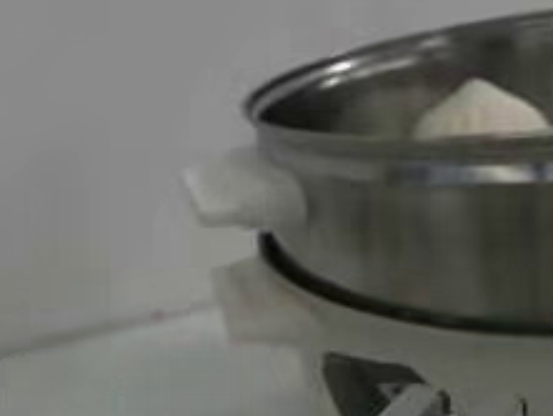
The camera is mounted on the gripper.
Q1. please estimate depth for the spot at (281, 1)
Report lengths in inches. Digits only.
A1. 26.9

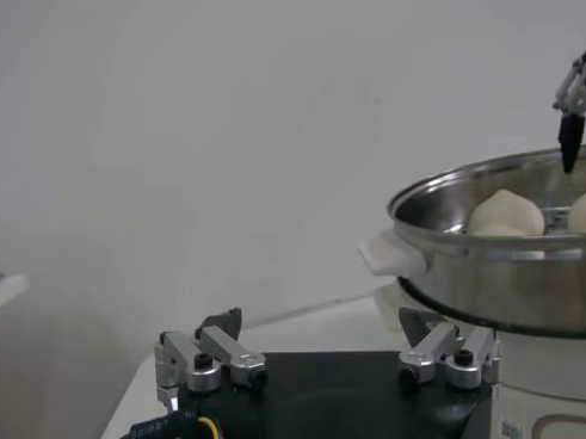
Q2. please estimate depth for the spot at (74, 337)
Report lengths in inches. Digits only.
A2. 27.0

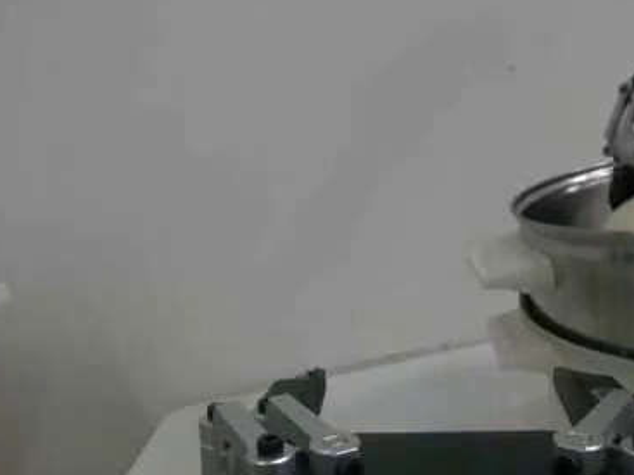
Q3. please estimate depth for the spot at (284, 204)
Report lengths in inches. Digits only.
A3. 27.1

